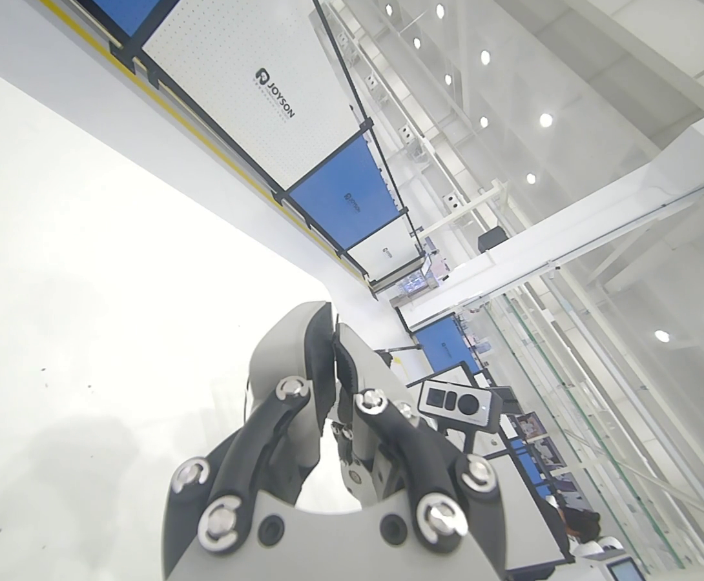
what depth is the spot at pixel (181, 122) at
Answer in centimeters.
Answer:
About 176.6 centimeters.
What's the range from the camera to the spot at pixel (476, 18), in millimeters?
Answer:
About 4240 millimeters.
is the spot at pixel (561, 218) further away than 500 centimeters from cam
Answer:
No.
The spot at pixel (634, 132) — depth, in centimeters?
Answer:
About 308.8 centimeters.
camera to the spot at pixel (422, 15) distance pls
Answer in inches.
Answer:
About 192.0 inches.
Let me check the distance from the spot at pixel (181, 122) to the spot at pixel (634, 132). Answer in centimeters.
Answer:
About 398.7 centimeters.
